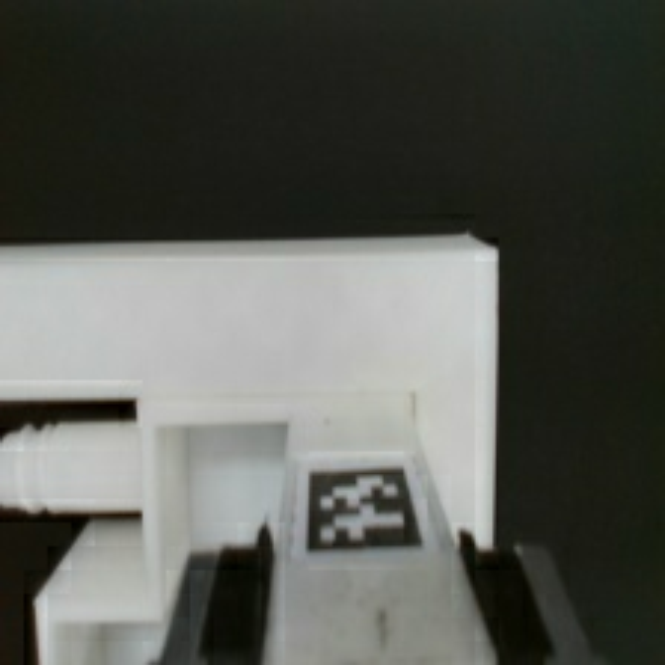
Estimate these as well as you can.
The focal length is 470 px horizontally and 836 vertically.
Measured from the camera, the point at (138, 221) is 14.6 cm away.
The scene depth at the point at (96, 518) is 15.7 cm.
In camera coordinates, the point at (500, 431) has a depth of 15.1 cm.
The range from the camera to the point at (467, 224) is 14.5 cm.
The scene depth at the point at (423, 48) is 14.0 cm.
